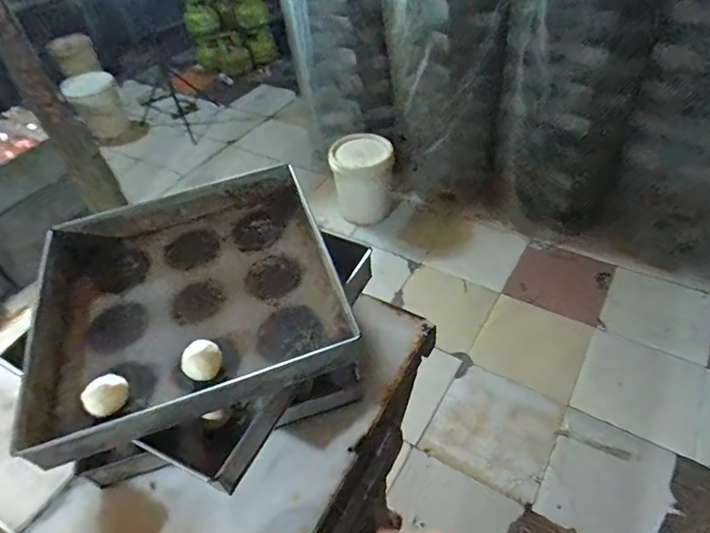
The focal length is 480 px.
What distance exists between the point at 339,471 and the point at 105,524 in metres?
0.326

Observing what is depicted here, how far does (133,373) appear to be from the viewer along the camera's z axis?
0.667 meters

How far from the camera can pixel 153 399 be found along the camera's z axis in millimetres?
630

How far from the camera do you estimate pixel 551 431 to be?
1568 millimetres

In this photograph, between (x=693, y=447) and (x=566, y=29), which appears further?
(x=693, y=447)

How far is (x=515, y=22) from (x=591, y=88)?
39.0 cm

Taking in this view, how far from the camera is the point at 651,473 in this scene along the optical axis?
1.476m

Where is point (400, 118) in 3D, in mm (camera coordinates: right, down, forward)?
(228, -731, 2339)

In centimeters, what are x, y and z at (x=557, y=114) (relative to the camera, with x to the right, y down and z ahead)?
(86.9, -64.9, 200.6)

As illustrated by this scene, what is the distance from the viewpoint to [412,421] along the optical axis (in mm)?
1630

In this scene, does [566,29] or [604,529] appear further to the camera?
[566,29]

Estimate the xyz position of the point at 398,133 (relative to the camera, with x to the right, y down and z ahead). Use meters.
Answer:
(0.224, -0.673, 2.409)

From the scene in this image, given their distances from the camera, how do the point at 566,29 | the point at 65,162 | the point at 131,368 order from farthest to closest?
the point at 65,162 → the point at 566,29 → the point at 131,368

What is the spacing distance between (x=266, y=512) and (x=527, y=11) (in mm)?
1650

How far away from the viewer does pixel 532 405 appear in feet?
5.336

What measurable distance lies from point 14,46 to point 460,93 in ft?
5.487

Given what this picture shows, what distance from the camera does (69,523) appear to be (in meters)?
0.665

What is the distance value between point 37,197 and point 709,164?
2.715m

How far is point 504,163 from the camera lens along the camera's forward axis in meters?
2.179

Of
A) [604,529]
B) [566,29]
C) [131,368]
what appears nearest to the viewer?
[131,368]

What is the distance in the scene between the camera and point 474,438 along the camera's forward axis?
160.1 centimetres

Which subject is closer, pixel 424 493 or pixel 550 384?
pixel 424 493

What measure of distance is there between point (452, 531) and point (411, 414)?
37.4cm
